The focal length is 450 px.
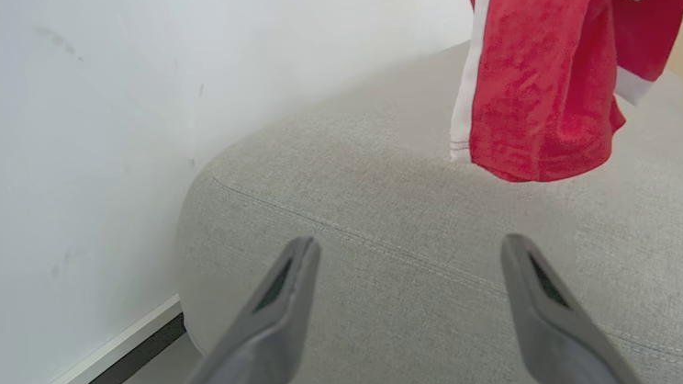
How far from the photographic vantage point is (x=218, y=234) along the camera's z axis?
1.477 ft

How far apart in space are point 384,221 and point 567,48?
211 millimetres

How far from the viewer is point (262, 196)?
437 mm

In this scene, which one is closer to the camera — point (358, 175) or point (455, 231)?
point (455, 231)

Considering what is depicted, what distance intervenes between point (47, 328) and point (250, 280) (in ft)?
0.851

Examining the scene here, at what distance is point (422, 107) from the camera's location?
552mm

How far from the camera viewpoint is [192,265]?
481mm

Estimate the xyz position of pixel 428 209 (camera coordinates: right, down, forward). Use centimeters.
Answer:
(7.7, 1.6, 39.2)

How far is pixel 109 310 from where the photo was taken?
1.922 feet

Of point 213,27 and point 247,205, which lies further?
point 213,27

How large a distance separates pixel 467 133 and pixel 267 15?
47.4 centimetres

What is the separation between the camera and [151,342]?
2.123 feet

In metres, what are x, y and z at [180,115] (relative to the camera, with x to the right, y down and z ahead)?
(-0.200, -0.096, 0.594)

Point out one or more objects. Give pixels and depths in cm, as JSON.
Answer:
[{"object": "seat", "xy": [455, 305], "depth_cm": 34.3}, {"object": "held red garment", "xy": [546, 47], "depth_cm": 23.7}]

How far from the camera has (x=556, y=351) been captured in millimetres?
68

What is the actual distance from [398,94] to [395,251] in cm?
29.0

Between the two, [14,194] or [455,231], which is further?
[14,194]

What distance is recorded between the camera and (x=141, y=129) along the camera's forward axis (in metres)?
0.553
